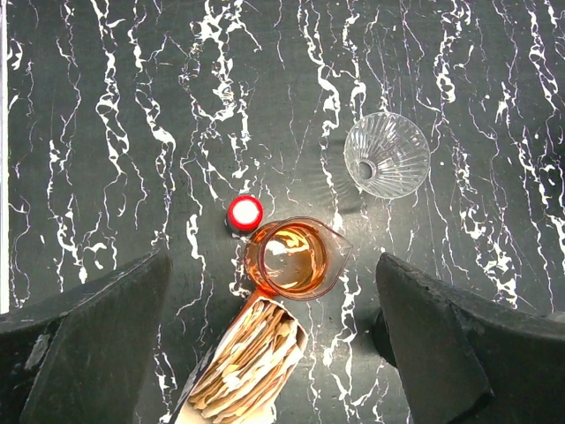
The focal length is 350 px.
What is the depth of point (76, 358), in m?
0.080
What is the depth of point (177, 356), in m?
0.394
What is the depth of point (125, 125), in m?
0.419
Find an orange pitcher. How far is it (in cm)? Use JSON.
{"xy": [291, 258], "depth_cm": 42.3}
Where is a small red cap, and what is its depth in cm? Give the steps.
Position in the image: (244, 212)
Edges: (244, 194), (244, 234)
Size in pixels = 234 - 194 = 40 px
Actual size: about 4.0 cm
Distance = focal length * actual size / size in pixels = 350 * 4.0 / 40 = 35.0 cm
